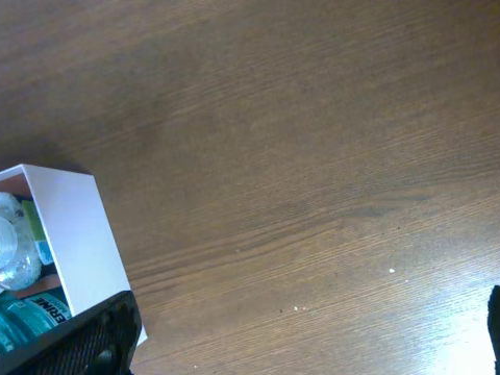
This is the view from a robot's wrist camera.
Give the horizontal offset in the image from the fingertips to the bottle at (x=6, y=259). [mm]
left 227 millimeters
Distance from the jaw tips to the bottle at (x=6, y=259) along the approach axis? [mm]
137 millimeters
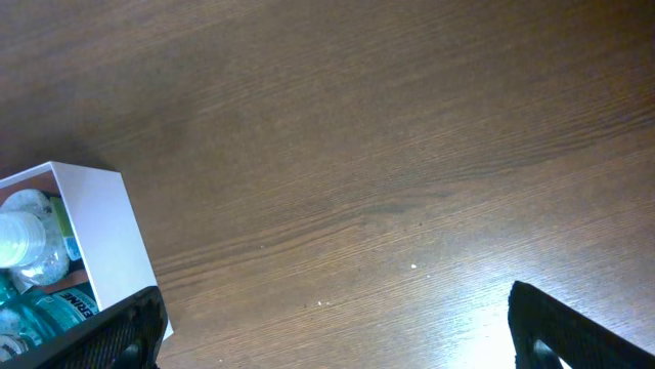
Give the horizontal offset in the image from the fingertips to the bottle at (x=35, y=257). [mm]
left 227 millimeters
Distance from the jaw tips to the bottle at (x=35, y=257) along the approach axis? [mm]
137 millimeters
